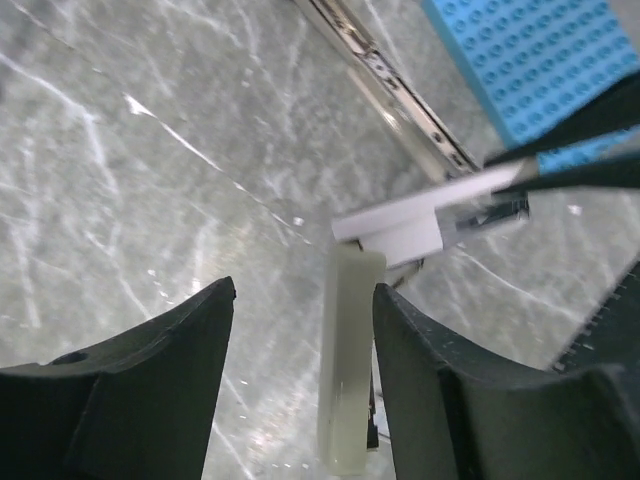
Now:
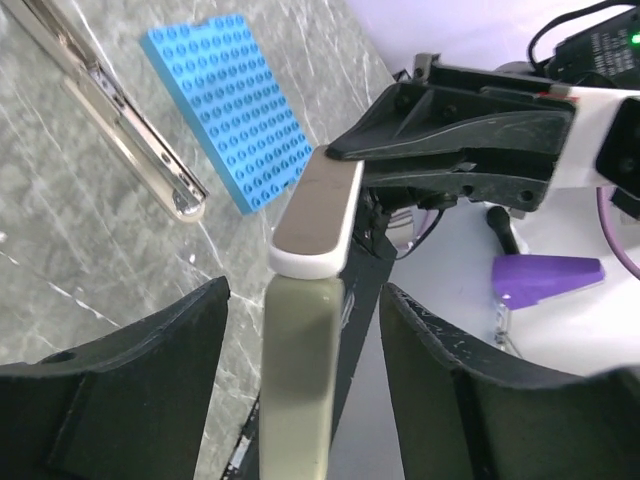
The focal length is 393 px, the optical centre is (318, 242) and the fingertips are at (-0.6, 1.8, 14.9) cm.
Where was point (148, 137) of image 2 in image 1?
[420, 117]
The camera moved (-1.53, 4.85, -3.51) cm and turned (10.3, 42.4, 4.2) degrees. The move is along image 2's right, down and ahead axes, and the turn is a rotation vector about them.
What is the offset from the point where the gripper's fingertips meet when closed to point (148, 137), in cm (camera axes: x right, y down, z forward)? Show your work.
Match in image 1: (420, 117)
Lens distortion: small
Without the rotation = (420, 117) rotated by (-10.3, -42.4, -4.2) degrees = (104, 190)
Parallax in y = 190 - 137 = 53 px
Pixels from centre = 190 - 242 = -52 px
Depth = (focal length · move down - pixels from centre · move ahead) / parallax = (393 · 4.85 - (-52) · (-3.51)) / 53 = (1906.05 - 182.52) / 53 = 1723.53 / 53 = 32.5 cm
Right of the camera ≈ -14.3 cm
Down from the camera ≈ -8.8 cm
From the fingertips = (right, down, depth) - fingertips = (-14.3, -8.8, 32.5) - (-0.6, 1.8, 14.9) = (-13.7, -10.6, 17.6) cm
Is that point where the fingertips would close? no
